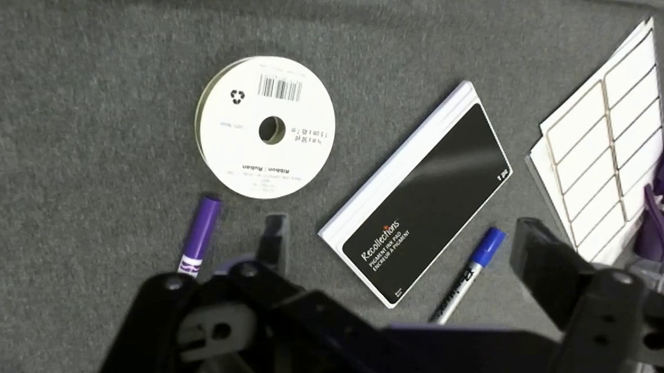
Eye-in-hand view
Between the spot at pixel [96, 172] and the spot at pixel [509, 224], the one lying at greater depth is the spot at pixel [509, 224].
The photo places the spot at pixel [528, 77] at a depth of 44.5 cm.
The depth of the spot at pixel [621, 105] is 54.4 cm.
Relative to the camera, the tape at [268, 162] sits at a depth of 30.6 cm.
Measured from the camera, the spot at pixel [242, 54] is 29.5 cm away.
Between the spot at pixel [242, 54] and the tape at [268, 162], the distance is 7.8 cm.
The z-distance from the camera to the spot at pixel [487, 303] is 52.4 cm.
